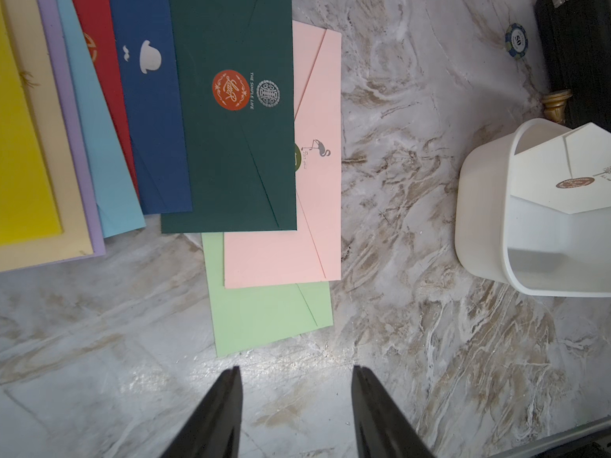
Which side of the pink envelope at x=267, y=257, right or left as the camera sees it, would you poke so that it slides closer to the navy envelope at x=142, y=17? -> right
Suppose a check flags an error unless the orange round seal at x=230, y=89 sits left of the gripper from the camera's view. Would the check pass? -> yes
